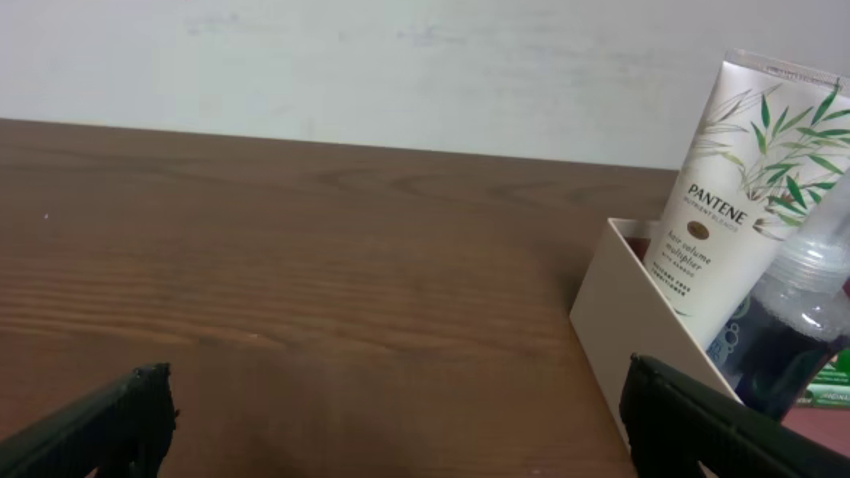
Depth aside, aligning with the tube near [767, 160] needs a move of 18 centimetres right and 0 centimetres up.
To center on the bottle near [783, 333], the arm must translate right.
Counting only the direction the gripper points, the bottle near [783, 333] is ahead of the jaw tips by 12 centimetres.
Measured along the approach axis, the fingertips are short of the tube by 14 centimetres.
